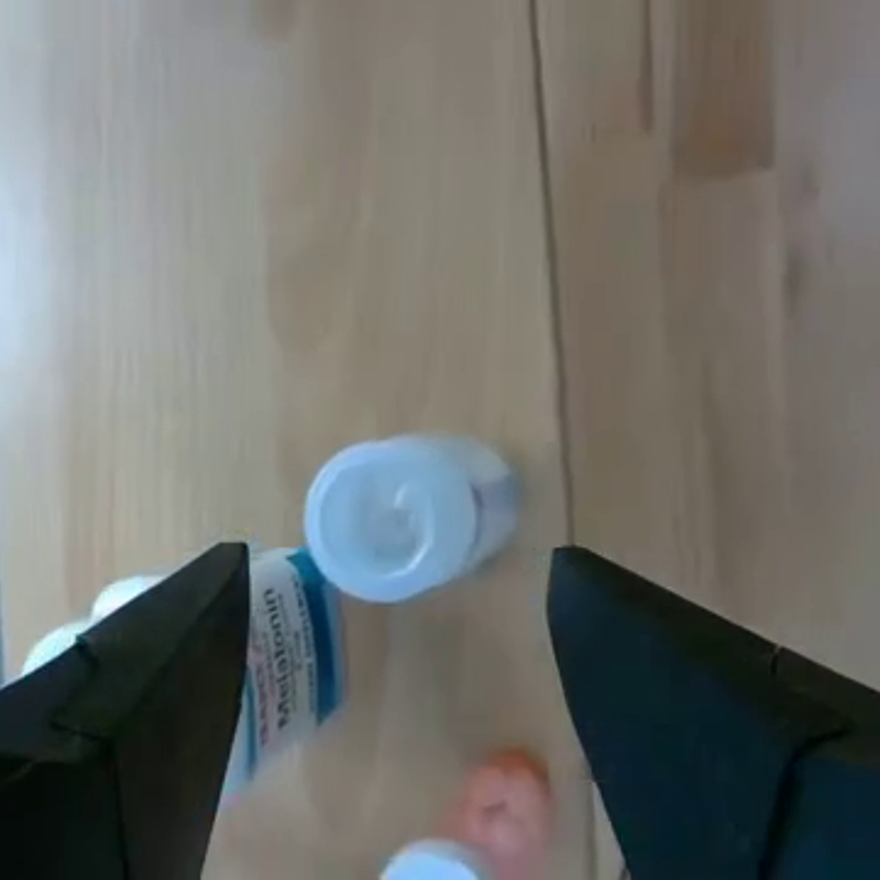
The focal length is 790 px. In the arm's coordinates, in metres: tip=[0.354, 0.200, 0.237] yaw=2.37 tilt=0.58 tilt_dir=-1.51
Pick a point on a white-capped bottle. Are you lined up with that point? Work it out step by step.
White-capped bottle: at (399, 517)
Where the gripper would land: (627, 507)
Gap right in the picture: about -0.017 m
Gap up in the picture: about 0.007 m
Picture right, in the arm's axes = (cos(yaw), sin(yaw)) = (cos(2.37), sin(2.37)) = (-0.717, 0.697)
Picture up, in the arm's axes = (-sin(yaw), cos(yaw)) = (-0.697, -0.717)
Move = gap right * picture right + gap up * picture up = -0.017 * (-0.717, 0.697) + 0.007 * (-0.697, -0.717) = (0.007, -0.017) m
Goal = tip + move = (0.354, 0.200) + (0.007, -0.017) = (0.361, 0.183) m
Length of the move = sqrt(0.007^2 + (-0.017)^2) = 0.018 m
Lined up (within 0.02 m)? 0.018 < 0.02, so yes
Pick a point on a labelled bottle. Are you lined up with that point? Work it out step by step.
Labelled bottle: at (284, 666)
Where the gripper would land: (627, 507)
Gap right in the picture: about -0.053 m
Gap up in the picture: about -0.029 m
Picture right, in the arm's axes = (cos(yaw), sin(yaw)) = (cos(2.37), sin(2.37)) = (-0.717, 0.697)
Picture up, in the arm's axes = (-sin(yaw), cos(yaw)) = (-0.697, -0.717)
Move = gap right * picture right + gap up * picture up = -0.053 * (-0.717, 0.697) + (-0.029) * (-0.697, -0.717) = (0.058, -0.016) m
Goal = tip + move = (0.354, 0.200) + (0.058, -0.016) = (0.412, 0.184) m
Length of the move = sqrt(0.058^2 + (-0.016)^2) = 0.060 m
Lined up (within 0.02 m)? 0.060 >= 0.02, so no
